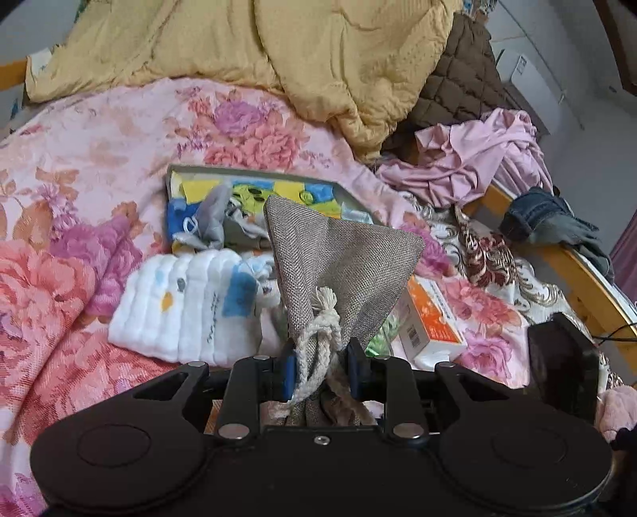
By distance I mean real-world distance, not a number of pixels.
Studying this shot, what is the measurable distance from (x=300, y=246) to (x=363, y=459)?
11.4cm

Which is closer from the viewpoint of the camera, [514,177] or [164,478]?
[164,478]

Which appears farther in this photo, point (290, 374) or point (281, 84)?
point (281, 84)

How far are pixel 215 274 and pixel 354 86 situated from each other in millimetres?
833

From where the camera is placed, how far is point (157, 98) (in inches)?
19.62

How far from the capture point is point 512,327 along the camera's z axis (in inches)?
16.15

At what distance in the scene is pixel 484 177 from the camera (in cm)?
64.8

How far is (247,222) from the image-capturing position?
0.32 m

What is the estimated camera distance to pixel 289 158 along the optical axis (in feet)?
2.14

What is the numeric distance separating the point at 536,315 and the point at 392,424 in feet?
1.74

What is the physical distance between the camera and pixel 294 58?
0.69 metres

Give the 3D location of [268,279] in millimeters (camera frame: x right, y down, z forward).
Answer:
(-43, 3, 235)

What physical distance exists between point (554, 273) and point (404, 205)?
37.5 cm

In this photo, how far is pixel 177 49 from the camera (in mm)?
529

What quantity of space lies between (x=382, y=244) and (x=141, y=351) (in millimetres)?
188

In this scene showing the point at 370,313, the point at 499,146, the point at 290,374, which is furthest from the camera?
the point at 499,146

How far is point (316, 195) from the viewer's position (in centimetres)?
59.3

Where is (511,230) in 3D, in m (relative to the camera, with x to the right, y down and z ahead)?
(0.405, -0.096, 0.541)

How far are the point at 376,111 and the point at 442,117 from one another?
0.694ft

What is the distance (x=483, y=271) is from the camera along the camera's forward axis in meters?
0.51

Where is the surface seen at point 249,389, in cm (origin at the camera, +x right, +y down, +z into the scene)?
(-2.1, 3.3, 8.0)

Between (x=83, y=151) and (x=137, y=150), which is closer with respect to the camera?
(x=83, y=151)

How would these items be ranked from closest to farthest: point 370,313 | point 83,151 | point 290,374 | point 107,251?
point 290,374 < point 370,313 < point 107,251 < point 83,151
